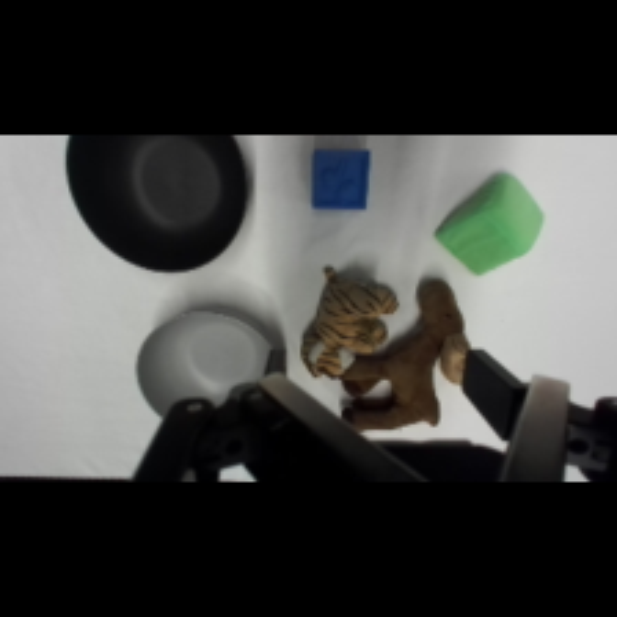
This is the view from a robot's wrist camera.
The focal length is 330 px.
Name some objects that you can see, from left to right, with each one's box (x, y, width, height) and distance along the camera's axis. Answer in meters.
- black bowl: [69, 135, 179, 138], 0.389 m
- gray bowl: [138, 311, 135, 105], 0.459 m
- tiger plush toy: [300, 267, 99, 110], 0.398 m
- blue cube: [314, 151, 58, 58], 0.334 m
- brown stuffed animal: [342, 281, 124, 151], 0.422 m
- green block: [435, 174, 110, 101], 0.355 m

